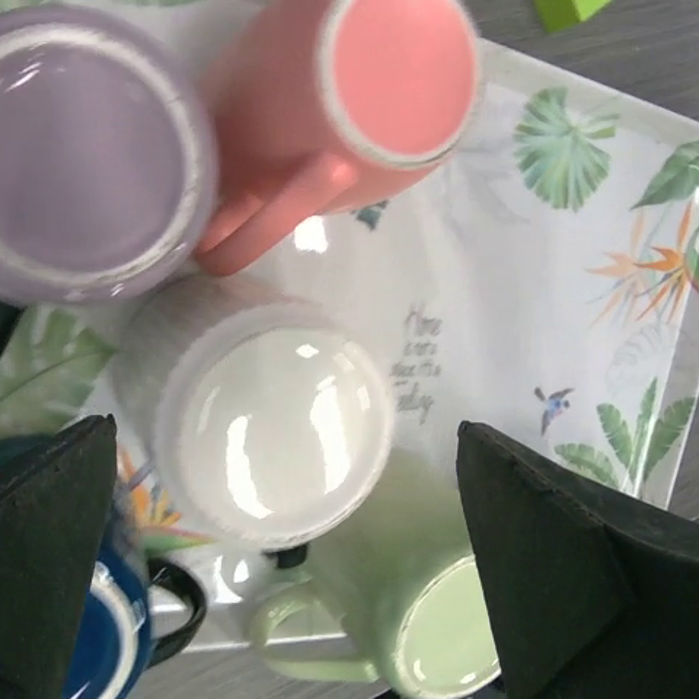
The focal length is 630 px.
If the picture were rotated 90 degrees clockwise, would the blue mug appear below or above the handle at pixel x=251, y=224?
above

If a robot mixed up left and right and fetched what it thought was the right one of the blue mug and the handle in this image, which would it bring, the handle or the blue mug?
the blue mug

Treating the picture as a map oriented with south at the top, which is further south: the blue mug or the handle?
the handle

If this photo were mirrored left to right, would the part of the tray at pixel x=524, y=283 end up on the right half?
no

